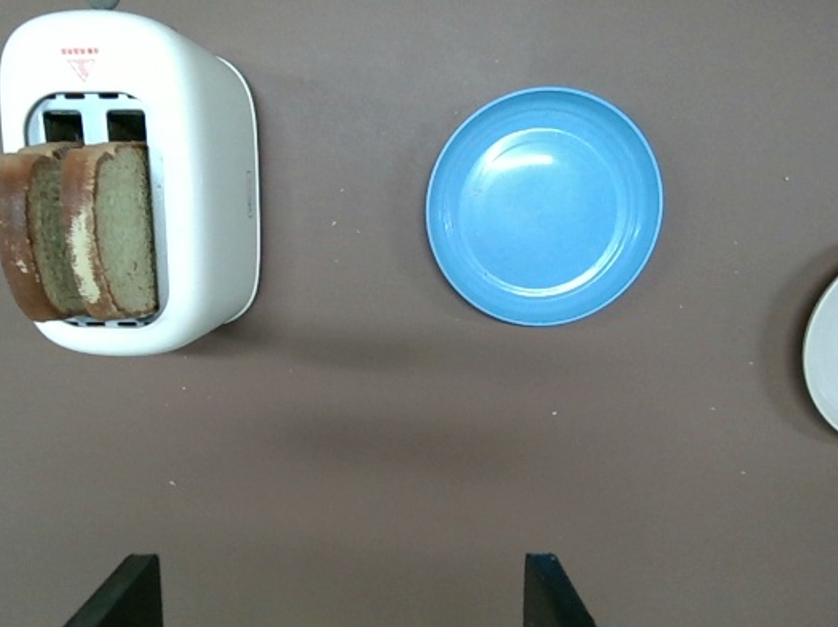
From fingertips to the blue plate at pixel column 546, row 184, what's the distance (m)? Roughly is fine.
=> 0.44 metres.
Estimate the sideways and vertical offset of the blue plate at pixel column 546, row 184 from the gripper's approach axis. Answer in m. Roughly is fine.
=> Right: 0.15 metres, up: 0.16 metres.
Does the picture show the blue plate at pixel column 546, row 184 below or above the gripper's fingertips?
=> Above.
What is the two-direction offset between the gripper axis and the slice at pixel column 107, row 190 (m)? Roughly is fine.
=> Left: 0.15 metres, up: 0.13 metres.
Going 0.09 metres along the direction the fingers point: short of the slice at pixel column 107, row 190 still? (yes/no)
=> Yes.
